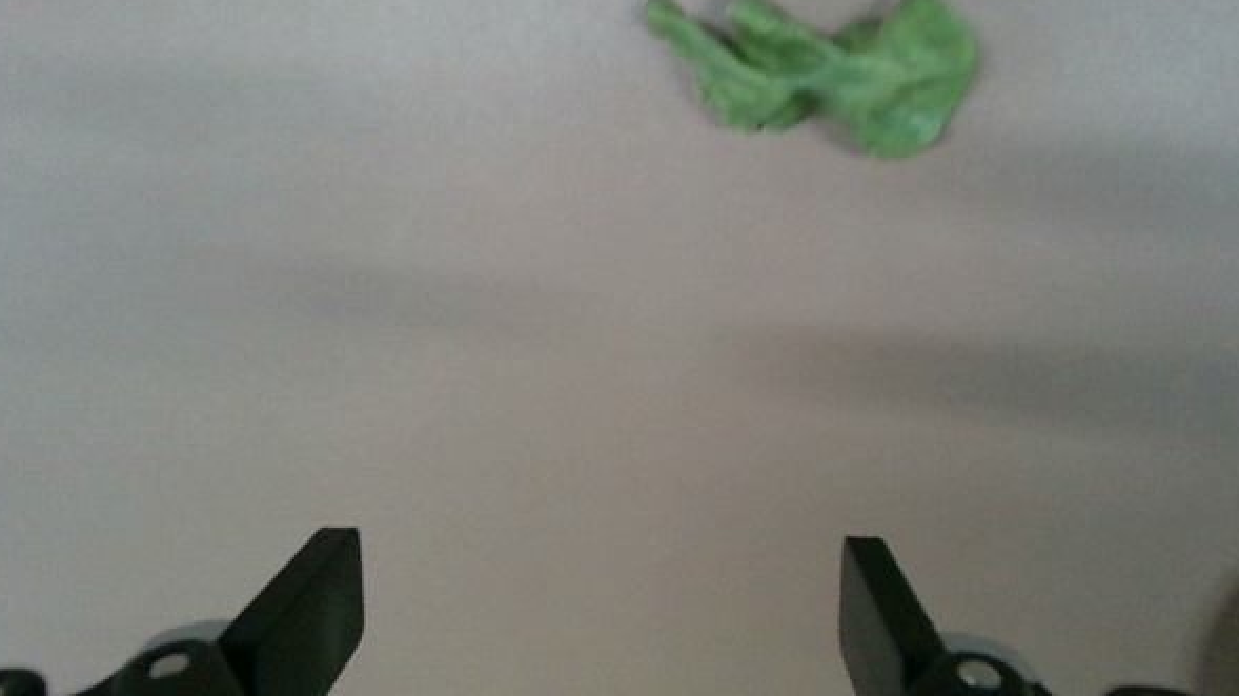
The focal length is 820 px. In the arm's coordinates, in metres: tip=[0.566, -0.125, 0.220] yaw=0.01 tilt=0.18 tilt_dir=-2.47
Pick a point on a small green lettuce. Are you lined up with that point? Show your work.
Small green lettuce: pixel (888, 78)
Spot straight below the gripper: (700, 306)
Offset right in the image ~ 0.078 m
Offset up in the image ~ 0.101 m
Image right, in the arm's axes = (cos(yaw), sin(yaw)) = (cos(0.01), sin(0.01)) = (1.000, 0.010)
Image up, in the arm's axes = (-sin(yaw), cos(yaw)) = (-0.010, 1.000)
Move = offset right * image right + offset up * image up = 0.078 * (1.000, 0.010) + 0.101 * (-0.010, 1.000) = (0.077, 0.102) m
New position = tip + move = (0.566, -0.125) + (0.077, 0.102) = (0.643, -0.023) m
Distance to move = sqrt(0.077**2 + 0.102**2) = 0.128 m
Lined up (within 0.02 m)? 0.128 >= 0.02, so no
